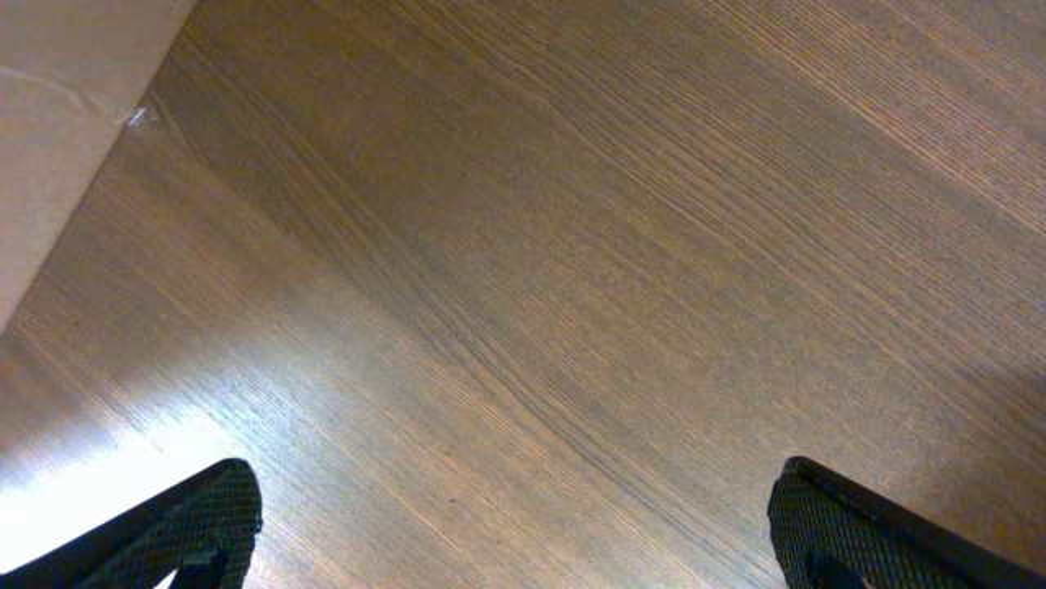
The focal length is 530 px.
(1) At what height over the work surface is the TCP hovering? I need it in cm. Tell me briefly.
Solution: I'd estimate 25.6 centimetres.
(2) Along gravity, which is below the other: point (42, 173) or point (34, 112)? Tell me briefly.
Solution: Point (42, 173) is lower.
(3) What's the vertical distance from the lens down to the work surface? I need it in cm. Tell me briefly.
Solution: The camera is at 34.8 centimetres.
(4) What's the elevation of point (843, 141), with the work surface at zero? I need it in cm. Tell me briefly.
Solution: Its height is 0.0 centimetres.
